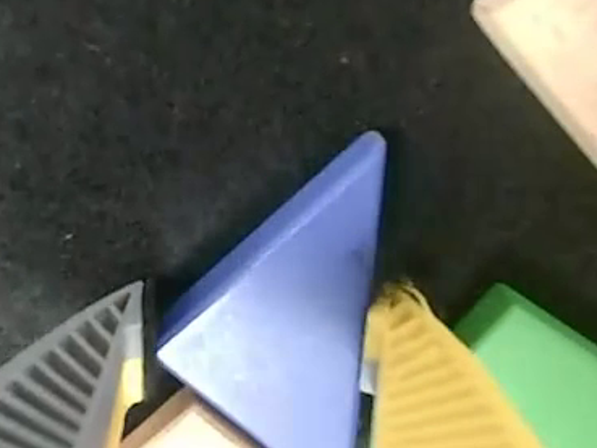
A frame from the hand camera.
**Question:** Find which of the spot at (392, 23) and the spot at (157, 427) lies farther from the camera. Format: JSON
**Answer:** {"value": "spot at (157, 427)"}

**Question:** Depth to the blue triangle at (288, 316), please. (in cm) Format: JSON
**Answer:** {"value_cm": 11.1}

**Question:** Which is the more distant of the spot at (447, 319) and the spot at (510, 41)? Format: JSON
**Answer:** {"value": "spot at (447, 319)"}

**Question:** Depth reading at the spot at (105, 325), in cm? Format: JSON
**Answer:** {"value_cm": 10.9}

**Question:** How much farther from the viewer is the spot at (521, 395) than the spot at (458, 39), in cm? Format: JSON
**Answer:** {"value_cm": 2.2}

**Question:** Estimate how far the spot at (521, 395) lies from the blue triangle at (288, 316) in the physical scene. (in cm) Format: JSON
**Answer:** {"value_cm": 3.9}

